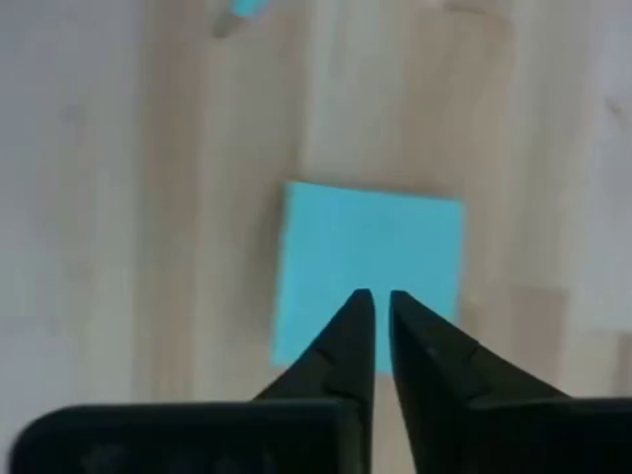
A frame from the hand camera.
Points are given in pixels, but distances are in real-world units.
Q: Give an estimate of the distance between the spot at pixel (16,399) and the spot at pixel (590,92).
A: roughly 29.7 cm
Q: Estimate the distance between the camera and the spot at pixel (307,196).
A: roughly 18.9 cm
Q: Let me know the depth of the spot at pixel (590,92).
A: roughly 18.8 cm
